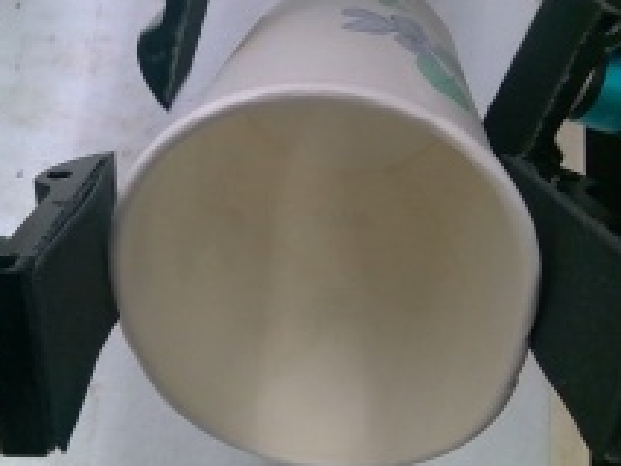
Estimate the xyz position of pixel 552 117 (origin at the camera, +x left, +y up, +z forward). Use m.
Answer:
(-0.046, 0.022, 0.124)

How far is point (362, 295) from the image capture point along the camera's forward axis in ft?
0.407

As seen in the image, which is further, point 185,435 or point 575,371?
point 185,435

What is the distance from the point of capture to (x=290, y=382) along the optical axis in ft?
0.349

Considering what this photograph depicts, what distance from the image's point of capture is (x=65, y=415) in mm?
79

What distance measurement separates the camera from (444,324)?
10.4 cm

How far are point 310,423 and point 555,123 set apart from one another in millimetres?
73

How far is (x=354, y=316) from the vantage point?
0.393ft

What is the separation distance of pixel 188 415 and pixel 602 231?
0.062 m

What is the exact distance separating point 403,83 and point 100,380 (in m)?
0.161

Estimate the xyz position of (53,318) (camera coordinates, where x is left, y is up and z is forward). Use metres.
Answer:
(0.031, -0.010, 0.075)

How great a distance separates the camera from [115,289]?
0.092 m

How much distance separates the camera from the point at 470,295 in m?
0.101

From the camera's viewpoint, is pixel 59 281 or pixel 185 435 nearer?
pixel 59 281

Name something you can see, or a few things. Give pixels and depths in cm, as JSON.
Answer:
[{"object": "cup", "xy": [319, 281], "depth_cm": 12.8}]

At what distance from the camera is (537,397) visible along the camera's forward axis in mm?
205

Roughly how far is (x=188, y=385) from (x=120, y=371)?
116 millimetres

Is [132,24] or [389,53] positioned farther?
[132,24]
